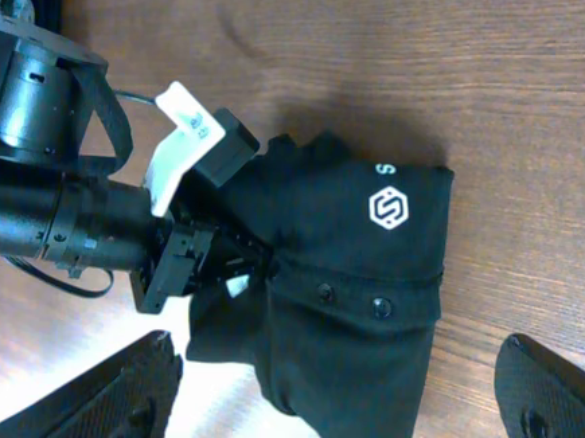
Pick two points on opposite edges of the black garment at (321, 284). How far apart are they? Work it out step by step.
Real size ~ 18.4 cm
Edges: (291, 413), (352, 156)
Size in pixels = sqrt((352 - 291)**2 + (413 - 156)**2) = 264 px
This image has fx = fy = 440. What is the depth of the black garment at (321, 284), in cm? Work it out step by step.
Distance from the camera = focal length * real size / size in pixels = 440 * 18.4 / 264 = 30.7 cm
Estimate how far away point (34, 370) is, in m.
0.603
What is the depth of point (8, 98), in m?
0.199
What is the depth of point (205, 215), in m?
0.287
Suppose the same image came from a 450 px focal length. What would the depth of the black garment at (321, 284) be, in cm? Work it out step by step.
Distance from the camera = focal length * real size / size in pixels = 450 * 18.4 / 264 = 31.4 cm
